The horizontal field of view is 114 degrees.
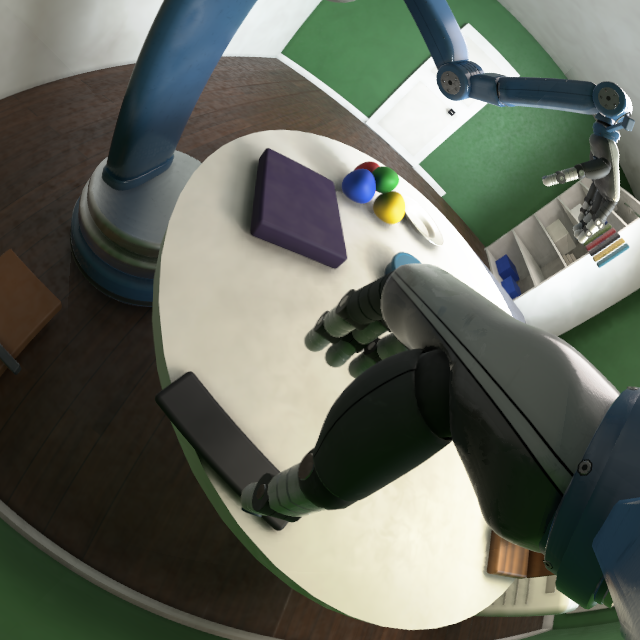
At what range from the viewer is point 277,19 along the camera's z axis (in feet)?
8.45

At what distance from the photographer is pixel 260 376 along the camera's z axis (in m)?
0.35

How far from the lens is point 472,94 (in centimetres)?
62.9

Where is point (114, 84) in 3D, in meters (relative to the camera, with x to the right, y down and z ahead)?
(-1.350, -1.547, 1.393)

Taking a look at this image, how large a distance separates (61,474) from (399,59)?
193.77 inches

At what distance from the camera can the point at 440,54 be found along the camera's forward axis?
0.61 metres

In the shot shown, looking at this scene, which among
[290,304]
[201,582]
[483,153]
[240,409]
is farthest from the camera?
[483,153]

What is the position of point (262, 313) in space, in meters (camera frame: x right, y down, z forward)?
(-0.072, -0.008, 0.395)

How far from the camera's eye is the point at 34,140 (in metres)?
0.92

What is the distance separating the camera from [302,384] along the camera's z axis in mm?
381

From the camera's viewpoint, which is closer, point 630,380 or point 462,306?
point 462,306

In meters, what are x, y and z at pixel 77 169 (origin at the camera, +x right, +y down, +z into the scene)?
(-1.085, -0.674, 1.035)

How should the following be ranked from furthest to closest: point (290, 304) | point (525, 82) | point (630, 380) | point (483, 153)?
point (483, 153)
point (630, 380)
point (525, 82)
point (290, 304)

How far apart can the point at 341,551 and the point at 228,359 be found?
254 millimetres

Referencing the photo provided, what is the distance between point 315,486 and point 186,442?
214 millimetres

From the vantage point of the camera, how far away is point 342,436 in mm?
110

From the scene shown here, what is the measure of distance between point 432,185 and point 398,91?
1.46 m

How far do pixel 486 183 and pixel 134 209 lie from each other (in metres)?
4.59

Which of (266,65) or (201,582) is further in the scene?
(266,65)

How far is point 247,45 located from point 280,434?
13.490 feet

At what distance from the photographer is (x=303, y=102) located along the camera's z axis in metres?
2.96

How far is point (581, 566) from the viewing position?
37 mm

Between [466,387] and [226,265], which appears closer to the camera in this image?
[466,387]
